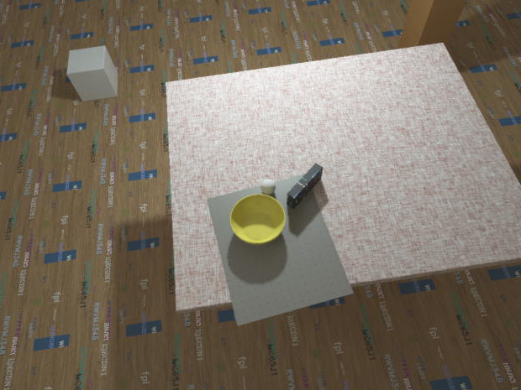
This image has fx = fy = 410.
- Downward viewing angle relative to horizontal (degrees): 60
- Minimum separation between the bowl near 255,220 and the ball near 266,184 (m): 0.032
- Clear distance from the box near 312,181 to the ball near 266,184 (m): 0.050
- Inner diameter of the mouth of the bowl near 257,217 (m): 0.147
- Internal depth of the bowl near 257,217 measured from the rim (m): 0.051
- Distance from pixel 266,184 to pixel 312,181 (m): 0.130
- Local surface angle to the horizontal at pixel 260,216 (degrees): 1
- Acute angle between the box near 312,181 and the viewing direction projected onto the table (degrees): 44
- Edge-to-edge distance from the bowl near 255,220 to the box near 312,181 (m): 0.033
